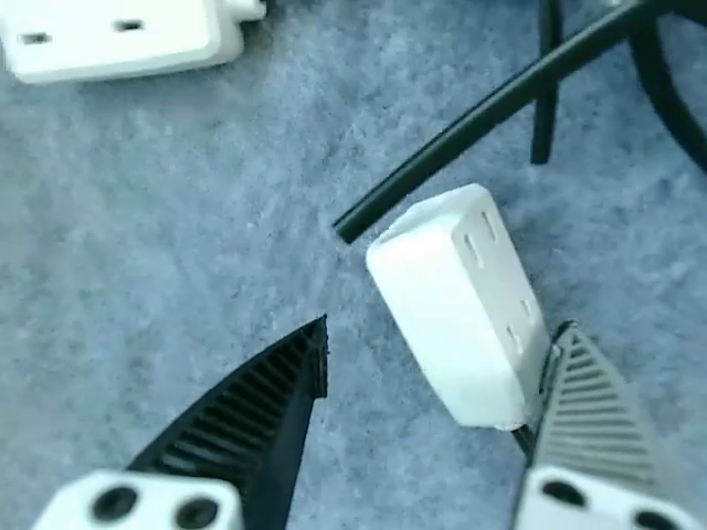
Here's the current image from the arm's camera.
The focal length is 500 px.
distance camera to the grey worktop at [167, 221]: 14 centimeters
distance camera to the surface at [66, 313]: 15 centimeters
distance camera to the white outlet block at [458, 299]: 10 centimeters
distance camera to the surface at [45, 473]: 18 centimeters
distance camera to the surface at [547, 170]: 12 centimeters
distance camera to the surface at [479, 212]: 11 centimeters
